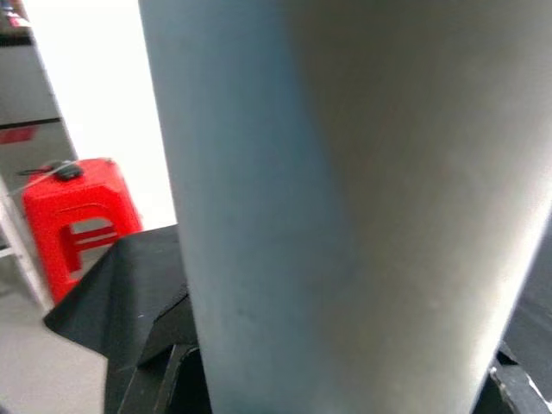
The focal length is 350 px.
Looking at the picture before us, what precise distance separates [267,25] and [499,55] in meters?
0.03

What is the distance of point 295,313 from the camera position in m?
0.05

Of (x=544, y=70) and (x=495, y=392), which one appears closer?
(x=544, y=70)

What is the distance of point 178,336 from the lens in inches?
2.66

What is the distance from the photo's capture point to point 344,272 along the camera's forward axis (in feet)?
0.15

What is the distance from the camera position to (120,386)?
216 millimetres

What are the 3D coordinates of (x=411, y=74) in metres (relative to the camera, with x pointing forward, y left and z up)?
(0.037, -0.015, 0.014)

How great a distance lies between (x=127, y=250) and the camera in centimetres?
34.0

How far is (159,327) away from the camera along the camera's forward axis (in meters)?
0.07

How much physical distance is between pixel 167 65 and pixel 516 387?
0.08m

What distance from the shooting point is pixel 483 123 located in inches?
1.57

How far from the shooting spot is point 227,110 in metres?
0.04

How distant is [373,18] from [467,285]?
38mm

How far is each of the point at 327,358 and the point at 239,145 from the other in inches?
1.40

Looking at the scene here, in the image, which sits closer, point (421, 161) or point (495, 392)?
point (421, 161)

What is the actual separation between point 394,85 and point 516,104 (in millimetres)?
15

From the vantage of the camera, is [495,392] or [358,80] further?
[495,392]

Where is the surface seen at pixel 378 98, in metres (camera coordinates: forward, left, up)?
(0.038, -0.011, 0.012)

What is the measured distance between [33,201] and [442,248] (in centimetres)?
117.6

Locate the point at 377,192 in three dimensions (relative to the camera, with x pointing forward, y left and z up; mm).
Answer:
(42, -12, 1)

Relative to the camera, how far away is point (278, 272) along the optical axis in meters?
0.05
